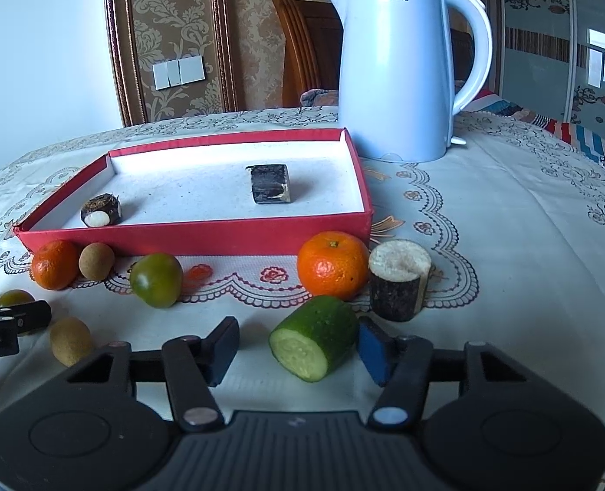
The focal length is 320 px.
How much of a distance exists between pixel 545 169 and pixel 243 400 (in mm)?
468

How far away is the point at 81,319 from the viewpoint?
0.589 ft

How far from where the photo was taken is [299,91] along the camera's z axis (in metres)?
1.149

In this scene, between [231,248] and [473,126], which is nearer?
[231,248]

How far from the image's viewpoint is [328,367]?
0.137 metres

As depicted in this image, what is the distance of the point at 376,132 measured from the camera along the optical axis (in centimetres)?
36.2

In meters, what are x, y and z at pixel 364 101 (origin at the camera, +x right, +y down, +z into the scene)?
(0.074, -0.170, 0.353)

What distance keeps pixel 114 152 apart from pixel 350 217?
1.116 ft

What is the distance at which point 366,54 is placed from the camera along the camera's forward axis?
12.87 inches

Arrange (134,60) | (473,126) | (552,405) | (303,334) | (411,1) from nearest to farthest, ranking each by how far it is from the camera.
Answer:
(552,405) → (303,334) → (411,1) → (473,126) → (134,60)

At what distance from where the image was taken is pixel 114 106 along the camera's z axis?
0.838 m

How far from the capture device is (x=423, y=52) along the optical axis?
0.305m

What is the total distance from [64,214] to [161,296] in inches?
8.77

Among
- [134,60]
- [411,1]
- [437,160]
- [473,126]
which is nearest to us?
[411,1]

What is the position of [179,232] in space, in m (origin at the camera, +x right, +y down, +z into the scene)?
(-0.086, -0.009, 0.218)

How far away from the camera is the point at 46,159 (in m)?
0.541

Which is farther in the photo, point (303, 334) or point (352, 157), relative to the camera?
point (352, 157)

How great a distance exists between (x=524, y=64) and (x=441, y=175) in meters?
3.480

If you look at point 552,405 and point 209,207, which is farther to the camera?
point 209,207

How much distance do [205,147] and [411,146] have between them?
0.247 metres

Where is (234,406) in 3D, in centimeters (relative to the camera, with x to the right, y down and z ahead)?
(-3.1, 7.5, 13.5)

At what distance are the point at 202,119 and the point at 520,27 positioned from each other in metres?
3.549

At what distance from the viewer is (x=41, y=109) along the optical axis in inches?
28.75
